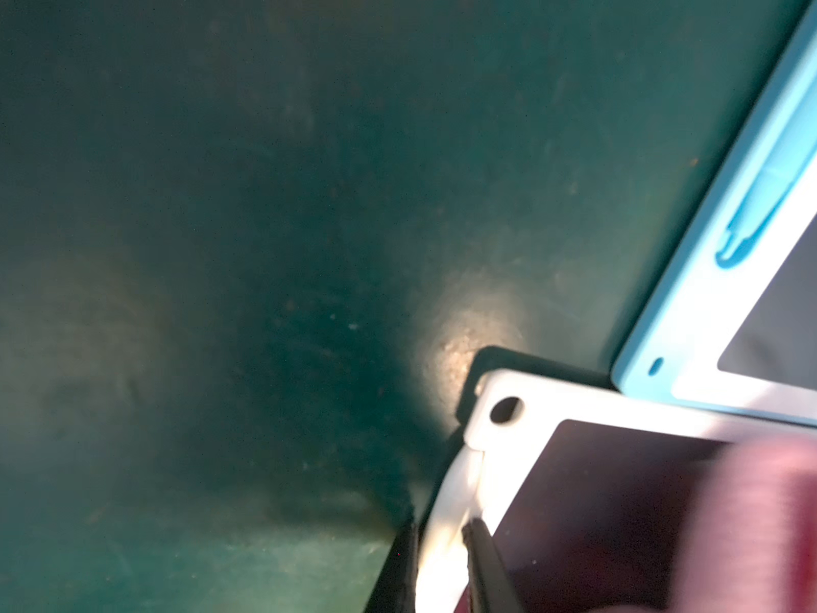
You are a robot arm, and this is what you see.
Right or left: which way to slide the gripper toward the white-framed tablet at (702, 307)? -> Right
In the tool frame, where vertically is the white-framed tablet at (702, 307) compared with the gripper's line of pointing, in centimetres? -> Up: 5.3cm
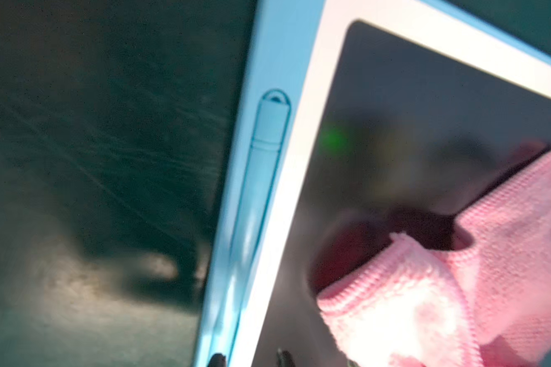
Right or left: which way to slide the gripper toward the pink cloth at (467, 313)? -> Right
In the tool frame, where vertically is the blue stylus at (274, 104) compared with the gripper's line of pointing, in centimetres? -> Up: 7.0cm
